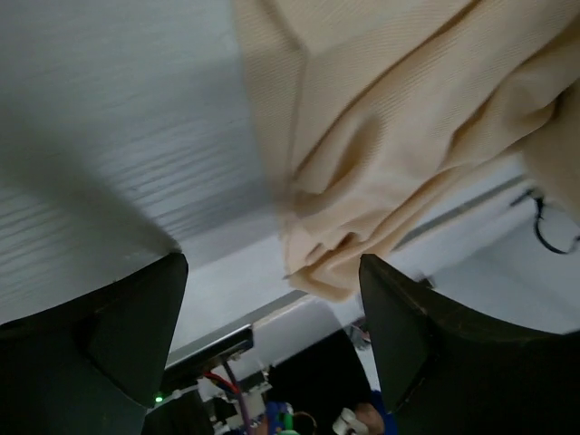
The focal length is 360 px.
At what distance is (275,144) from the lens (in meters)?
0.11

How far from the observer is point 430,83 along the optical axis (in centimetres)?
11.7

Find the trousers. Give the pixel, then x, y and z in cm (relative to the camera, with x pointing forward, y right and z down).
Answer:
(381, 136), at (12.4, 3.4, -3.0)

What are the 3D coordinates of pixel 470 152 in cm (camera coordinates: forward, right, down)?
(17.7, 9.4, -3.4)

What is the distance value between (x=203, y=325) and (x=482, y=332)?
0.715 feet

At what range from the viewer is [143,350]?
0.11 m

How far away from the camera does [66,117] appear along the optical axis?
0.07 m

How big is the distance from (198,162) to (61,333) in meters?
0.05

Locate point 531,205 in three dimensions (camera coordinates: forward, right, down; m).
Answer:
(0.657, 0.464, -0.029)

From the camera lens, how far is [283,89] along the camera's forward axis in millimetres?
92

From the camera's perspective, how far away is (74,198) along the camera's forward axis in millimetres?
89

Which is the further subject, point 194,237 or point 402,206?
point 402,206

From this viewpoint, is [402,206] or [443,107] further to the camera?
[402,206]

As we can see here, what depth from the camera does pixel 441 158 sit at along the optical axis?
0.571 feet

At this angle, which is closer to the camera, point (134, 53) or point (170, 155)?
point (134, 53)

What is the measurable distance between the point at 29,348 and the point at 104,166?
43 millimetres

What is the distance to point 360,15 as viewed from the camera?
8.4 cm

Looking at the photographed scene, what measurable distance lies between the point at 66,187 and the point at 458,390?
0.310 ft
